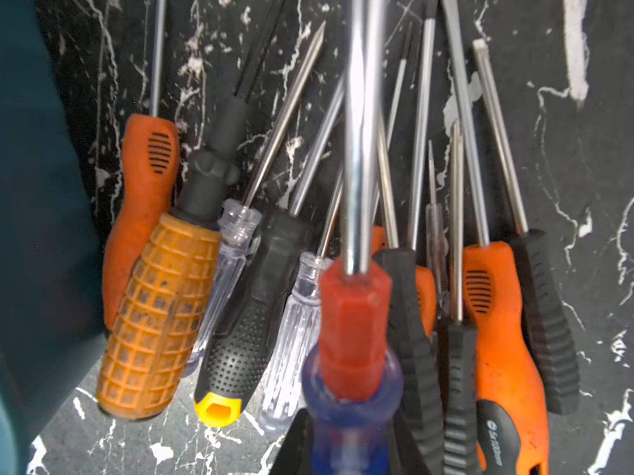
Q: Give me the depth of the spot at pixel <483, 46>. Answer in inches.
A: Roughly 4.5 inches.
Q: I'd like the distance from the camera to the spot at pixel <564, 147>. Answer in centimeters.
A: Roughly 12.2 centimeters.
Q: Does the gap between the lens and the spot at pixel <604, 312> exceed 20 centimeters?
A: No.
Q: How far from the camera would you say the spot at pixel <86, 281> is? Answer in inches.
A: Roughly 5.2 inches.
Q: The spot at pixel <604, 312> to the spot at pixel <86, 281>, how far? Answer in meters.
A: Roughly 0.216 meters.
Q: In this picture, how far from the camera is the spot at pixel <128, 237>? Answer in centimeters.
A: Roughly 12.8 centimeters.
